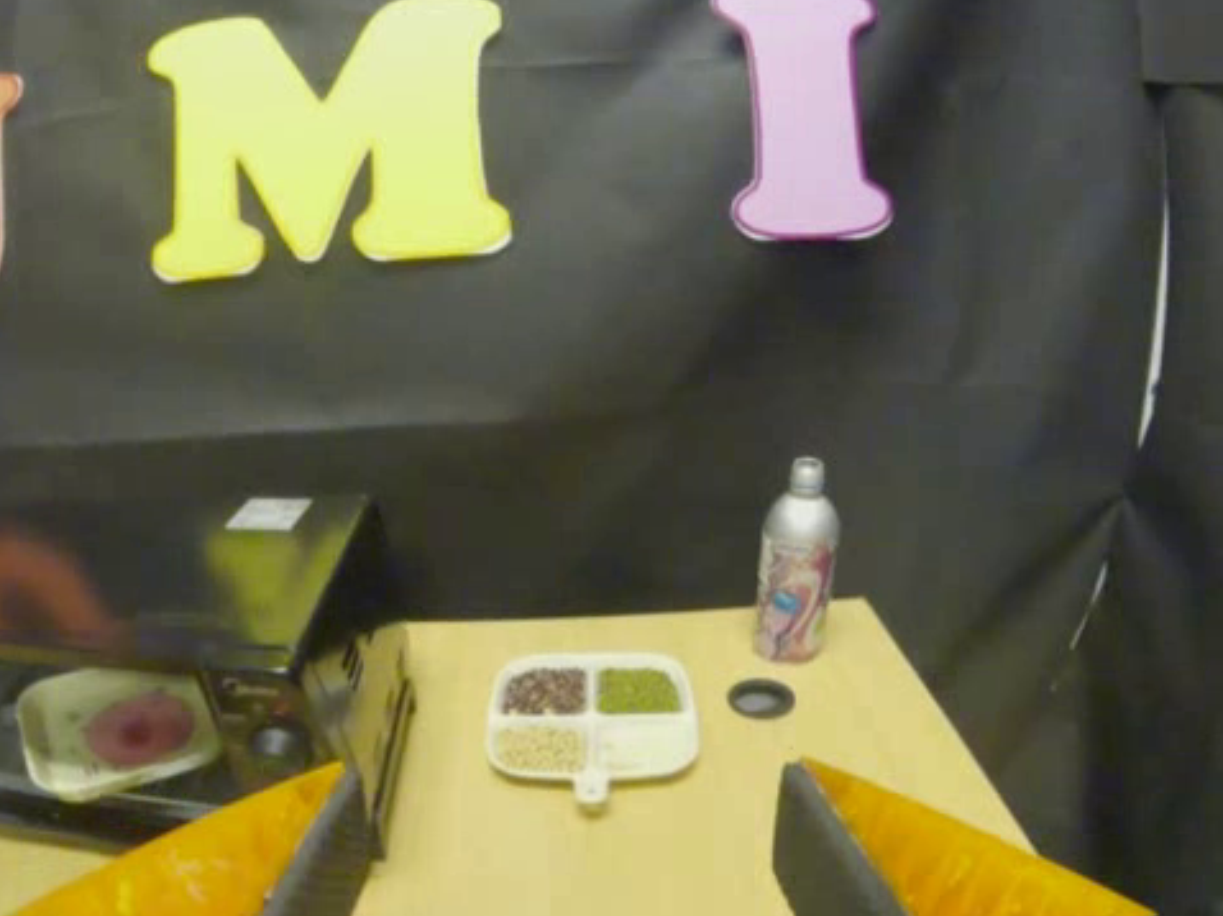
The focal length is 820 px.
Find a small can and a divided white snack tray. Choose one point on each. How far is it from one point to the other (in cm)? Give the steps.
Small can: pixel (794, 551), depth ≈ 63.7 cm
Divided white snack tray: pixel (635, 743), depth ≈ 56.7 cm
Offset across the image ≈ 20.4 cm
Depth offset = 63.7 - 56.7 = 7.0 cm
Total distance = √(offset across the image² + depth offset²) = √(20.4² + 7.0²) = 21.6 cm
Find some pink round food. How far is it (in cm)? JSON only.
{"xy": [147, 722], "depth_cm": 51.9}
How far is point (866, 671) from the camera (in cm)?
64.8
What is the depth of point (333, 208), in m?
0.713
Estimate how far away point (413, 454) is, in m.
0.789
